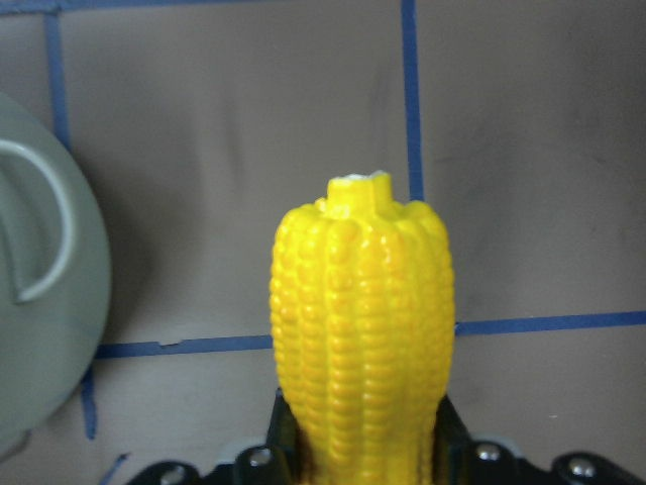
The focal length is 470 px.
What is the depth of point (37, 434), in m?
0.34
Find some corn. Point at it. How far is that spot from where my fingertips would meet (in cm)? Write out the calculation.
Where the fingertips would meet: pixel (360, 413), depth ~ 16.0 cm
Corn: pixel (361, 305), depth ~ 11.4 cm
Forward = object depth - fingertip depth = 11.4 - 16.0 = -4.6 cm
Right of the fingertips ~ -0.3 cm
Down from the fingertips ~ -4.3 cm
Straight-line distance = sqrt(forward**2 + right**2 + down**2) = sqrt((-4.6)**2 + (-0.3)**2 + (-4.3)**2) = 6.3 cm
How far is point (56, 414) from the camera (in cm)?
33.7
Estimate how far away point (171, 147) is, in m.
0.32
